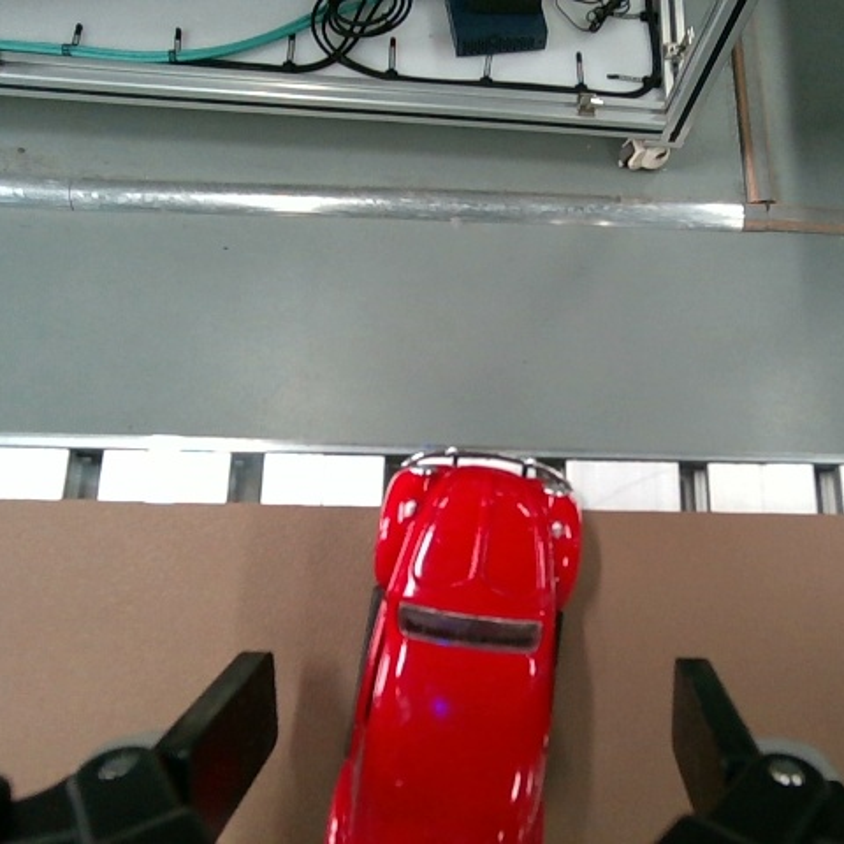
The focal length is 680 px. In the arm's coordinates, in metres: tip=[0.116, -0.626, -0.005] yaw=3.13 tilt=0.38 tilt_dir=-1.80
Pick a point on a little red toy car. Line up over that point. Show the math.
Little red toy car: at (479, 528)
Spot straight below the gripper: (480, 673)
Gap right in the picture ≈ -0.001 m
Gap up in the picture ≈ 0.033 m
Picture right, in the arm's axes = (cos(yaw), sin(yaw)) = (cos(3.13), sin(3.13)) = (-1.000, 0.012)
Picture up, in the arm's axes = (-sin(yaw), cos(yaw)) = (-0.012, -1.000)
Move = gap right * picture right + gap up * picture up = -0.001 * (-1.000, 0.012) + 0.033 * (-0.012, -1.000) = (0.001, -0.033) m
New position = tip + move = (0.116, -0.626) + (0.001, -0.033) = (0.117, -0.659) m
Length of the move = sqrt(0.001^2 + (-0.033)^2) = 0.033 m
Lined up to begin with (within 0.02 m)? 0.033 >= 0.02, so no
